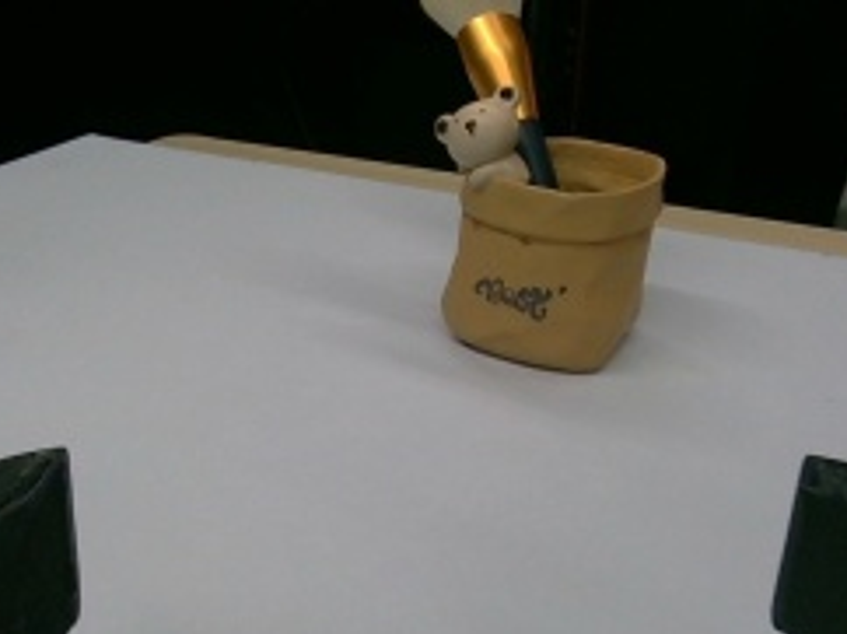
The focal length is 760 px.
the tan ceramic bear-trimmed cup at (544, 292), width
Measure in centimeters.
It measures about 7.2 cm.

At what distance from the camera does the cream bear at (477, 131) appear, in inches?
Around 11.0 in.

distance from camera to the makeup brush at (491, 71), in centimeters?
Estimated at 30.7 cm.

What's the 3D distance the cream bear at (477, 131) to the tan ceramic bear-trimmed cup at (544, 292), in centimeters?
My estimate is 6.5 cm.

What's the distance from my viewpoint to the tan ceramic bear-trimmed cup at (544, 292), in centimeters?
It's 29.5 cm away.

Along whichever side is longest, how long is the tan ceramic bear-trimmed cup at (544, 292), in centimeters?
around 10.1 cm

